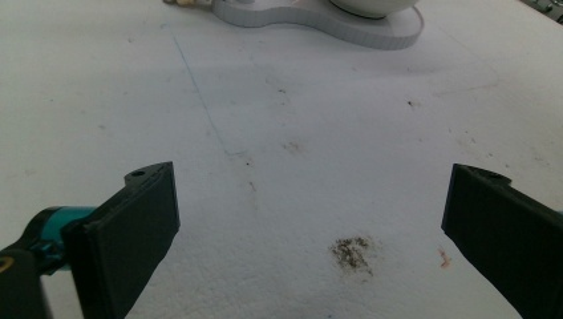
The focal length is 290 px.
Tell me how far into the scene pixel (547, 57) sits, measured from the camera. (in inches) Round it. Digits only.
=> 16
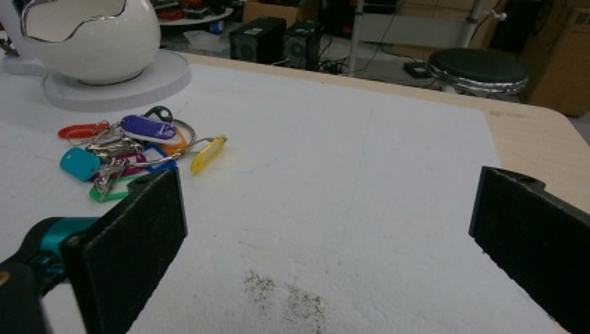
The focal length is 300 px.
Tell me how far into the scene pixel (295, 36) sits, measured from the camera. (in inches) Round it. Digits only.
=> 65
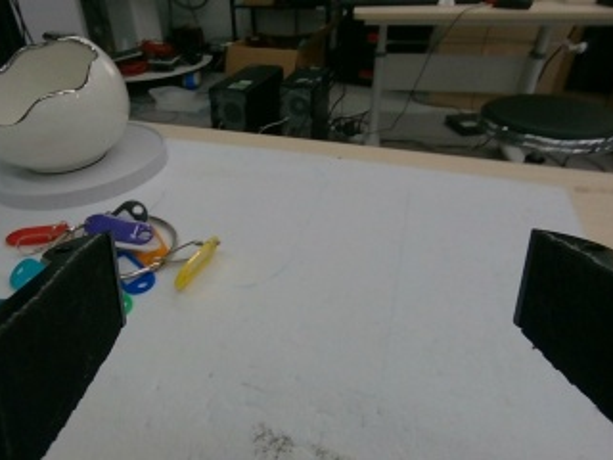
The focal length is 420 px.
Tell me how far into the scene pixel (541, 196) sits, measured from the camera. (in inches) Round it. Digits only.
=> 14
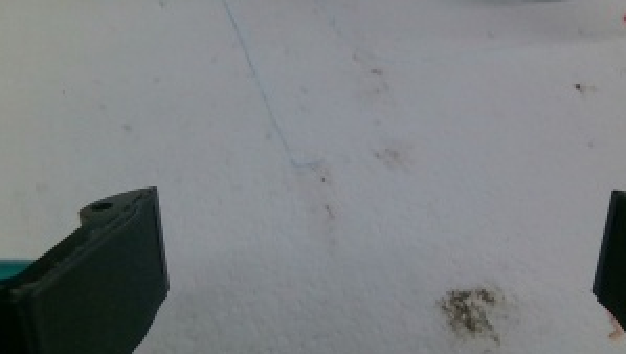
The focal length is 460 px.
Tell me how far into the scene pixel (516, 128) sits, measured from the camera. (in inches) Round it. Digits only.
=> 9
